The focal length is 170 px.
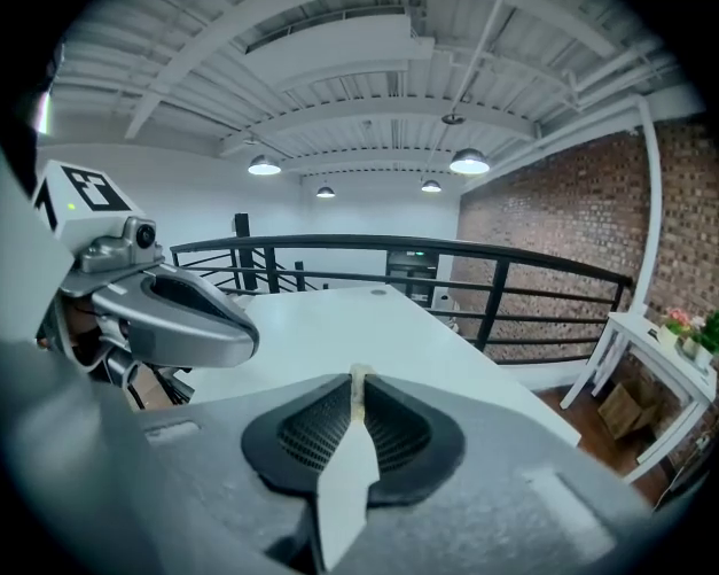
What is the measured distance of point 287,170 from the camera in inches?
160.79

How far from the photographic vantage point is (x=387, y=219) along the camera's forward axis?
18.334 ft

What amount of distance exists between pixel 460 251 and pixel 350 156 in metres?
4.311

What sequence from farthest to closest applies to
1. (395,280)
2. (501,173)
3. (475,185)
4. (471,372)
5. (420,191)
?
(420,191), (475,185), (501,173), (395,280), (471,372)

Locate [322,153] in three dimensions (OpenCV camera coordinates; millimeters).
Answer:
(-944, -3485, 3791)

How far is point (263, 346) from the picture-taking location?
1.226 ft

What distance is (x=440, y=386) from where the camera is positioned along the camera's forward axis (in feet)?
0.907

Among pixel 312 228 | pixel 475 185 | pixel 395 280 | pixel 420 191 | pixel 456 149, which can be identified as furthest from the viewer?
pixel 312 228

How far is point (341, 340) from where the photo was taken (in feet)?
1.355

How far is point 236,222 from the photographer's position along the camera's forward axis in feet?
6.977

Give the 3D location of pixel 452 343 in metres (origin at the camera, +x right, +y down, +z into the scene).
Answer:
(0.231, 0.140, 0.393)

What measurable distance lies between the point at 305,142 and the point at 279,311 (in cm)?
439.8

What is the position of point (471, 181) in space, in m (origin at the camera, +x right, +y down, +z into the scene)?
(3.257, -3.049, 4.062)

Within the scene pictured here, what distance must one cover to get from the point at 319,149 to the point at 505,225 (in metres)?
4.556

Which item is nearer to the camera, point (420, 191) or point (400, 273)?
point (420, 191)

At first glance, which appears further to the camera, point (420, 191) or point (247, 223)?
point (420, 191)

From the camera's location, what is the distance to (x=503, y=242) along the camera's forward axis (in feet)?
9.473

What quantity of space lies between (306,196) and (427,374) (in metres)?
6.589

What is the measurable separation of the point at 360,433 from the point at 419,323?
35.1 centimetres

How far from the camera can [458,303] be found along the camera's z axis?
17.502 ft

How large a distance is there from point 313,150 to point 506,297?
5.453 metres

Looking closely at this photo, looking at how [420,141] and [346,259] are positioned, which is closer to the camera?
[420,141]

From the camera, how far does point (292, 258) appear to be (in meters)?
5.528
